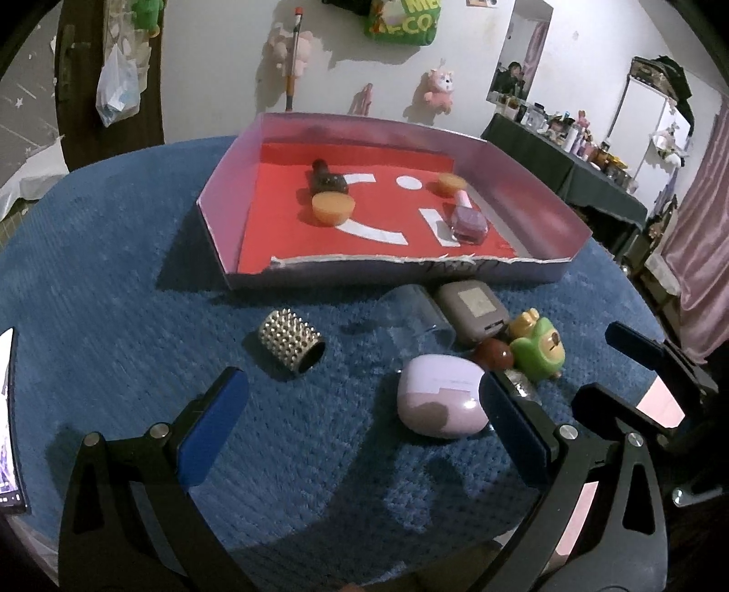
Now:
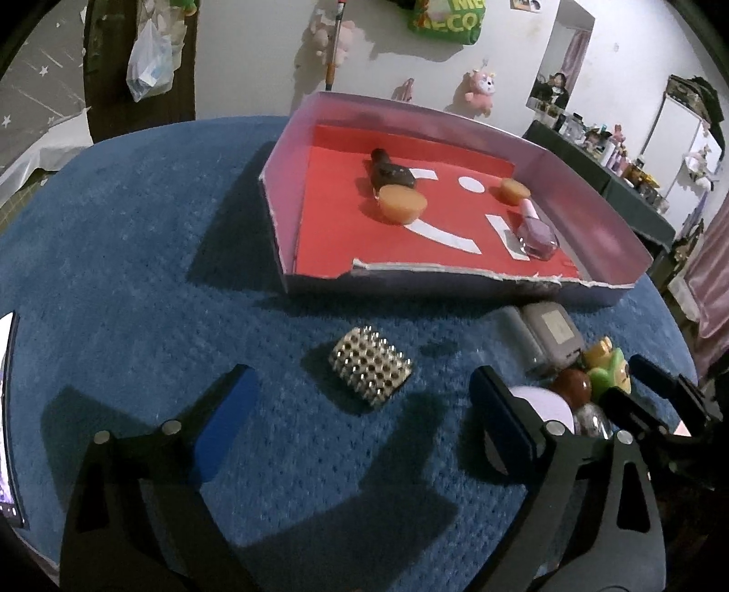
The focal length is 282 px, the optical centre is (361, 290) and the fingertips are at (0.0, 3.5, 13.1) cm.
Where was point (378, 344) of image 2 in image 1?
[293, 322]
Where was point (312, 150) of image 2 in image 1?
[259, 167]
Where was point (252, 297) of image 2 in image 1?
[205, 296]
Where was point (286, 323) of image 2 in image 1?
[231, 313]
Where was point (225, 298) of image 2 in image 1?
[185, 298]
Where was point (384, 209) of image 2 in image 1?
[317, 214]
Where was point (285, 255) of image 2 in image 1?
[228, 260]
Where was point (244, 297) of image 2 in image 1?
[199, 296]
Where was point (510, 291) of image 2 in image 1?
[430, 274]
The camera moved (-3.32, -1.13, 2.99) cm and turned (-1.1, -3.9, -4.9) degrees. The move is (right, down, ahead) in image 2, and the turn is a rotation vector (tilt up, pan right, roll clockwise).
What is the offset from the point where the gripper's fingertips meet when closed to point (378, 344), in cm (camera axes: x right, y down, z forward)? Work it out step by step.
In image 1: (293, 322)
Lens distortion: small
Corrected for the turn = (293, 322) rotated by (1.1, 3.9, 4.9) degrees = (311, 311)
Shift in x = 311 - 378 = -67 px
Pixels from centre = 311 - 361 = -50 px
Depth = (focal length * move right - pixels from centre * move ahead) / shift = (282 * (-3.32) - (-50) * 2.99) / (-67) = (-936.24 - (-149.5)) / (-67) = -786.74 / (-67) = 11.7 cm
Right of the camera = (x - centre x) * depth / focal length = (378 - 361) * 11.7 / 282 = 0.7 cm
Down from the camera = (y - centre y) * depth / focal length = (344 - 290) * 11.7 / 282 = 2.2 cm
From the fingertips = (right, down, depth) - fingertips = (0.7, 2.2, 11.7) - (0.0, 3.5, 13.1) = (0.7, -1.3, -1.4) cm
Would the fingertips close on that exact spot? maybe
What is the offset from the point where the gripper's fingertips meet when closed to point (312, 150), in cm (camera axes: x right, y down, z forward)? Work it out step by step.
In image 1: (259, 167)
Lens distortion: too large to triangulate
Depth by eye: about 26.5 cm
Right of the camera: about -5.2 cm
Down from the camera: about -14.7 cm
From the fingertips = (right, down, depth) - fingertips = (-5.2, -14.7, 26.5) - (0.0, 3.5, 13.1) = (-5.2, -18.2, 13.4) cm
Would the fingertips close on that exact spot? no
